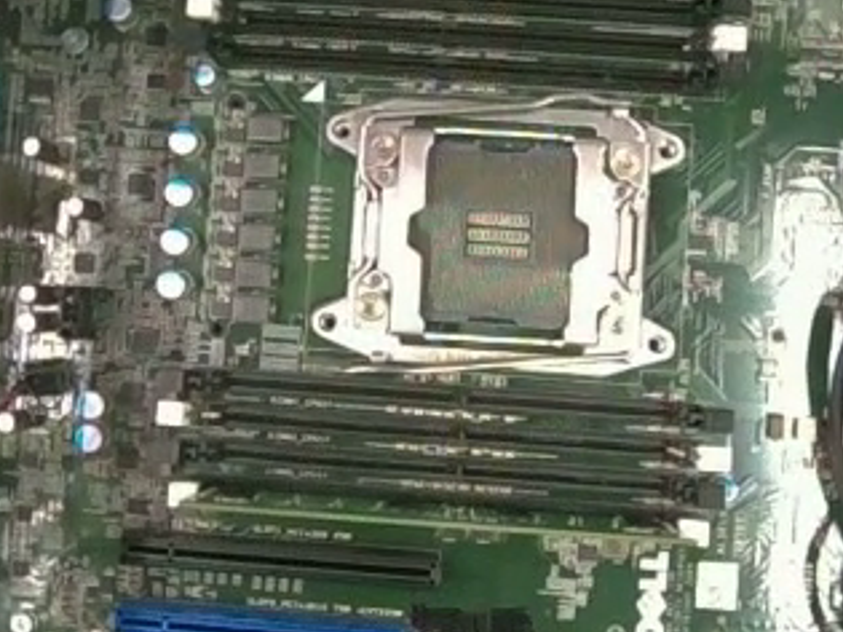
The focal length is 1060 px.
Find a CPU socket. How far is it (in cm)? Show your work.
Position in the image: (499, 215)
Edge pixels: (351, 226), (643, 242)
Span in the image = √((643 - 351)² + (242 - 226)²) = 292 px
Actual span ≈ 8.4 cm
Distance = focal length · actual span / span in the image = 1060 · 8.4 / 292 = 30.5 cm
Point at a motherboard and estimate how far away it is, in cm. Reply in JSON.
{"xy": [416, 250], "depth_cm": 30.3}
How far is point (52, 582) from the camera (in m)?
0.307
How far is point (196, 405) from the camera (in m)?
0.294
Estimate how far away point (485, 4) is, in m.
0.308
